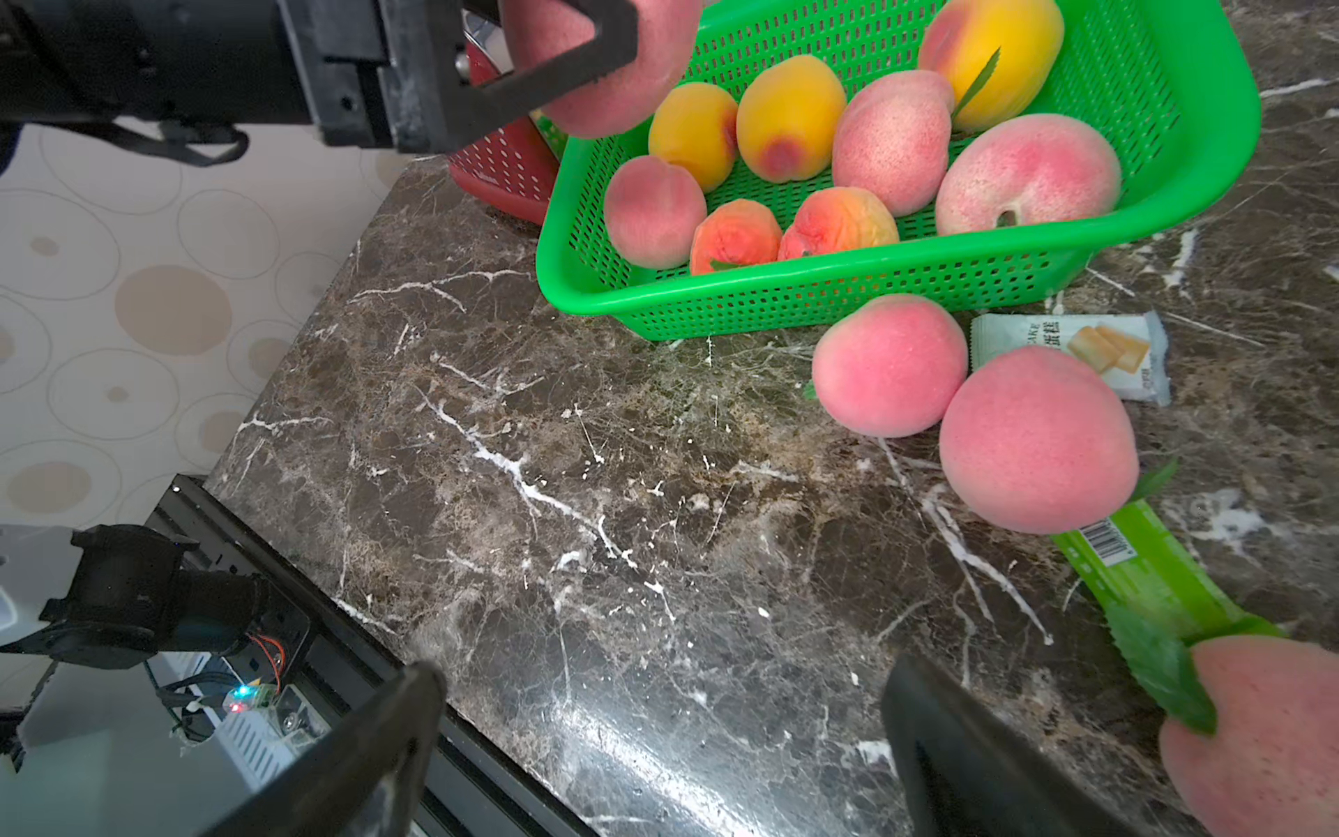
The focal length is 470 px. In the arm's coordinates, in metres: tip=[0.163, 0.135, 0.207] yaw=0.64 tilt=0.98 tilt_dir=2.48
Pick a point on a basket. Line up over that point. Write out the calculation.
Basket: pixel (1151, 74)
Going straight down, the gripper lands at: (804, 676)
Gap right in the image ≈ 0.213 m
Gap up in the image ≈ 0.253 m
Image right, in the arm's axes = (cos(yaw), sin(yaw)) = (cos(0.64), sin(0.64)) = (0.802, 0.597)
Image up, in the arm's axes = (-sin(yaw), cos(yaw)) = (-0.597, 0.802)
Move = gap right × image right + gap up × image up = 0.213 × (0.802, 0.597) + 0.253 × (-0.597, 0.802) = (0.020, 0.330) m
New position = tip + move = (0.163, 0.135) + (0.020, 0.330) = (0.183, 0.465) m
Length of the move = √(0.020² + 0.330²) = 0.331 m
Lined up already (within 0.02 m)? 0.331 ≥ 0.02, so no
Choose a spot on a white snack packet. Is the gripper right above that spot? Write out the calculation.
White snack packet: pixel (1118, 344)
Going straight down, the gripper lands at: (804, 676)
Gap right in the image ≈ 0.186 m
Gap up in the image ≈ 0.149 m
Image right, in the arm's axes = (cos(yaw), sin(yaw)) = (cos(0.64), sin(0.64)) = (0.802, 0.597)
Image up, in the arm's axes = (-sin(yaw), cos(yaw)) = (-0.597, 0.802)
Move = gap right × image right + gap up × image up = 0.186 × (0.802, 0.597) + 0.149 × (-0.597, 0.802) = (0.060, 0.231) m
New position = tip + move = (0.163, 0.135) + (0.060, 0.231) = (0.223, 0.366) m
Length of the move = √(0.060² + 0.231²) = 0.239 m
Lined up (within 0.02 m)? 0.239 ≥ 0.02, so no
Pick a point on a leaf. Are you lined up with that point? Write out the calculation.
Leaf: pixel (1160, 660)
Going straight down, the gripper lands at: (804, 676)
Gap right in the image ≈ 0.146 m
Gap up in the image ≈ 0.006 m
Image right, in the arm's axes = (cos(yaw), sin(yaw)) = (cos(0.64), sin(0.64)) = (0.802, 0.597)
Image up, in the arm's axes = (-sin(yaw), cos(yaw)) = (-0.597, 0.802)
Move = gap right × image right + gap up × image up = 0.146 × (0.802, 0.597) + 0.006 × (-0.597, 0.802) = (0.114, 0.092) m
New position = tip + move = (0.163, 0.135) + (0.114, 0.092) = (0.277, 0.227) m
Length of the move = √(0.114² + 0.092²) = 0.146 m
Lined up (within 0.02 m)? 0.146 ≥ 0.02, so no
